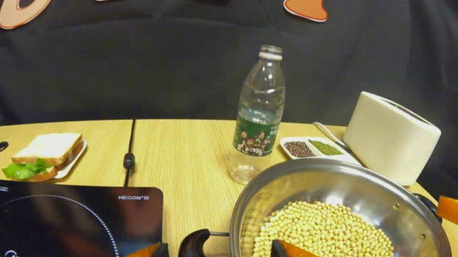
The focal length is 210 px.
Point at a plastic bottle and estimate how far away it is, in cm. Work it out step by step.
Position in the image: (259, 114)
Edge pixels: (238, 111), (281, 118)
Size in pixels = √((281 − 238)² + (118 − 111)²) = 44 px
Physical size ≈ 5.4 cm
Distance = focal length × physical size ÷ size in pixels = 210 × 5.4 ÷ 44 = 25.8 cm
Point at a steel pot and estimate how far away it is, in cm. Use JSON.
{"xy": [347, 173], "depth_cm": 23.5}
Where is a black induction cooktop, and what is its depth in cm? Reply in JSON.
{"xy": [48, 231], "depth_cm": 13.2}
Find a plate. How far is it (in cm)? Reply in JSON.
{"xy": [72, 162], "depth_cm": 27.4}
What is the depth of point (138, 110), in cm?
52.8
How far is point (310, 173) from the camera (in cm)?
23.5
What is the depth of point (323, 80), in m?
0.574
